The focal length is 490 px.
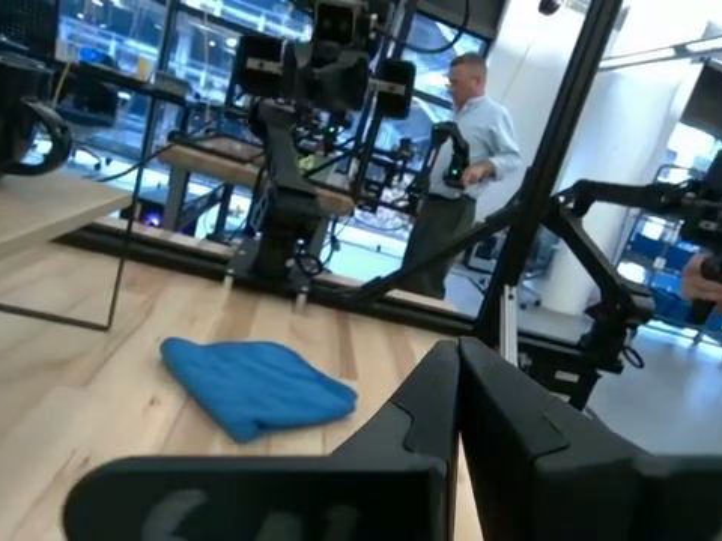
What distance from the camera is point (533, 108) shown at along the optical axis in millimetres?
3948

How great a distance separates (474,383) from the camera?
0.271 feet

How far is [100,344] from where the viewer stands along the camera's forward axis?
49.4 cm

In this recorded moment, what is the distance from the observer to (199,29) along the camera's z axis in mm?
3566

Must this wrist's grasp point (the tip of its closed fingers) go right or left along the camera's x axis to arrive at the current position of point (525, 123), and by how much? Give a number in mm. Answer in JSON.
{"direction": "right", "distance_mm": 1365}

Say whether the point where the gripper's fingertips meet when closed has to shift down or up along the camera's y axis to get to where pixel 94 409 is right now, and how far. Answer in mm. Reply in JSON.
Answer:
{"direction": "down", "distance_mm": 90}

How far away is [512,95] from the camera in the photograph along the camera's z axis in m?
3.926

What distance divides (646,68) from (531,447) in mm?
4592

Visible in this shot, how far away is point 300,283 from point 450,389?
68.4 cm

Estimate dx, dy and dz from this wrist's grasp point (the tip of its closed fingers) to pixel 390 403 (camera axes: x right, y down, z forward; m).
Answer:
(-0.017, 0.000, -0.034)

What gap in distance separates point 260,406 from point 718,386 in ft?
14.045

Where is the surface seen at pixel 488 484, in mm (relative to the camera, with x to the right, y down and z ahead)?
(21, 36, 78)

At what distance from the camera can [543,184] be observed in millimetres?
745

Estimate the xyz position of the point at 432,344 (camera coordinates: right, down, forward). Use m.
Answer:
(0.112, 0.115, 0.745)

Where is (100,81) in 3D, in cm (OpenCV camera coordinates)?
(-167.6, -122.3, 332.9)

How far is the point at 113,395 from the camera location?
42.7cm

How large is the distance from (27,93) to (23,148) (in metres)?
0.040

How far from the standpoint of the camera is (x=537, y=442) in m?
0.060

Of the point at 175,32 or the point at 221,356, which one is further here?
the point at 175,32

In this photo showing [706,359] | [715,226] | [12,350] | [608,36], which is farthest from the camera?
[706,359]

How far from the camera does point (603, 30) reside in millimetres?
671

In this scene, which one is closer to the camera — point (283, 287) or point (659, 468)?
point (659, 468)

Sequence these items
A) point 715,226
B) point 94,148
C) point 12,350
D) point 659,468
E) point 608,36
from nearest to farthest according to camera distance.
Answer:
point 659,468
point 12,350
point 715,226
point 608,36
point 94,148

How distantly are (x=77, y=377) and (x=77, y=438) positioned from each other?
8.1cm

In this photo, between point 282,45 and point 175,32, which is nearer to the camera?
point 282,45

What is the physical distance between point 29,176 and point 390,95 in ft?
1.120

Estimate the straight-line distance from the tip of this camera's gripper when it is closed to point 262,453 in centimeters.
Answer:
35.8
